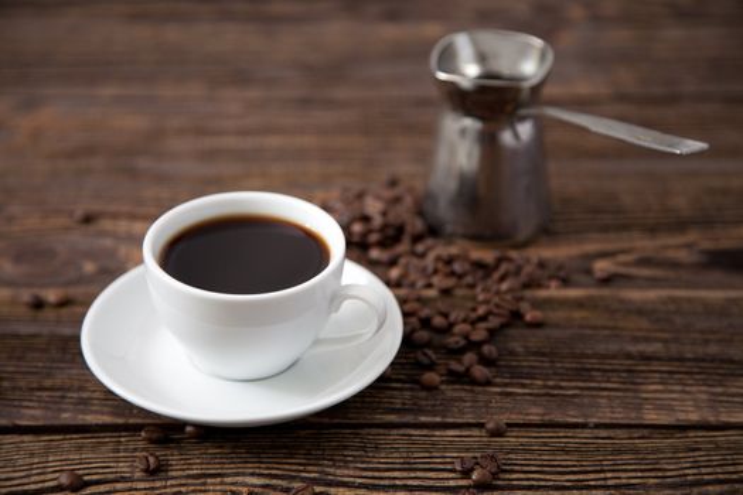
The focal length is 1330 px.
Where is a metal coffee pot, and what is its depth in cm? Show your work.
Position in the image: (503, 137)
Endpoints: (488, 236), (517, 33)
Span in the image = √((517 − 488)² + (236 − 33)²) = 205 px
Physical span ≈ 11.4 cm
Depth = focal length × physical span / span in the image = 1330 × 11.4 / 205 = 74.0 cm
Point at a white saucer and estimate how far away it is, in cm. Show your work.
Position in the image: (217, 399)
Endpoints: (84, 354), (387, 365)
Span in the image = √((387 − 84)² + (365 − 354)²) = 303 px
Physical span ≈ 13.5 cm
Depth = focal length × physical span / span in the image = 1330 × 13.5 / 303 = 59.3 cm
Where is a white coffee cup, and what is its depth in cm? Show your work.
Position in the image: (252, 316)
Endpoints: (147, 276), (385, 316)
Span in the image = √((385 − 147)² + (316 − 276)²) = 241 px
Physical span ≈ 10.4 cm
Depth = focal length × physical span / span in the image = 1330 × 10.4 / 241 = 57.4 cm
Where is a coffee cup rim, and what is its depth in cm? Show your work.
Position in the image: (225, 197)
Endpoints: (142, 246), (344, 243)
Span in the image = √((344 − 142)² + (246 − 243)²) = 202 px
Physical span ≈ 8.9 cm
Depth = focal length × physical span / span in the image = 1330 × 8.9 / 202 = 58.6 cm
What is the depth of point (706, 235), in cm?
75.7
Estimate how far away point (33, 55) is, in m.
0.971
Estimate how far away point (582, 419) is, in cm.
60.7
